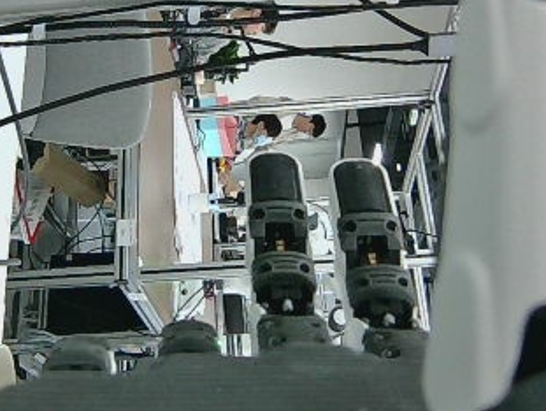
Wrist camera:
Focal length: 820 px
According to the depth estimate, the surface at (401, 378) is 13 centimeters from the camera.
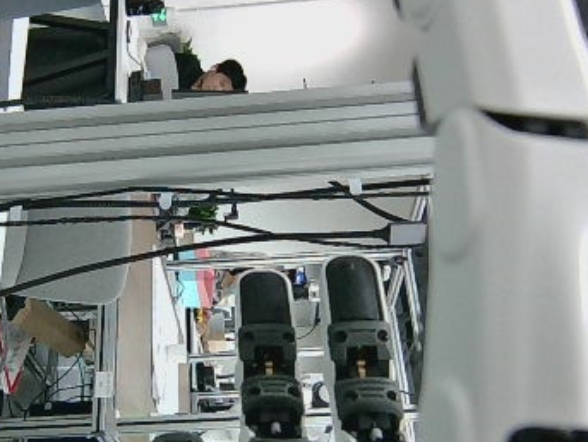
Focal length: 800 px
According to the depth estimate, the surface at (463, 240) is 9 centimeters from the camera.
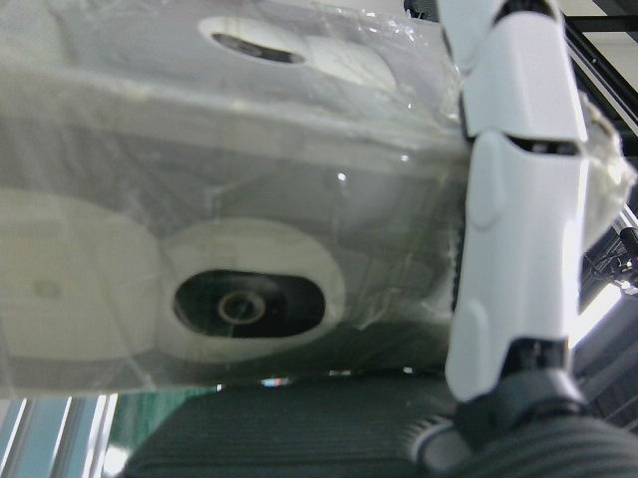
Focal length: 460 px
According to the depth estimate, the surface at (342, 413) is 15 centimeters from the camera.
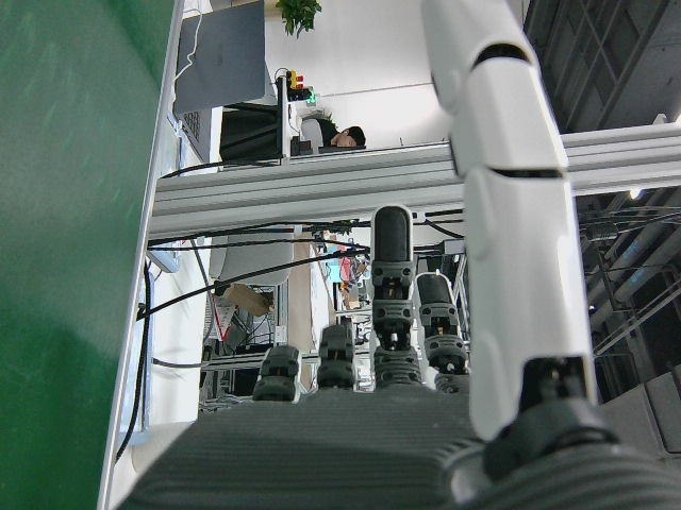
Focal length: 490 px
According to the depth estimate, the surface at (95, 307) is 27 centimeters from the camera.
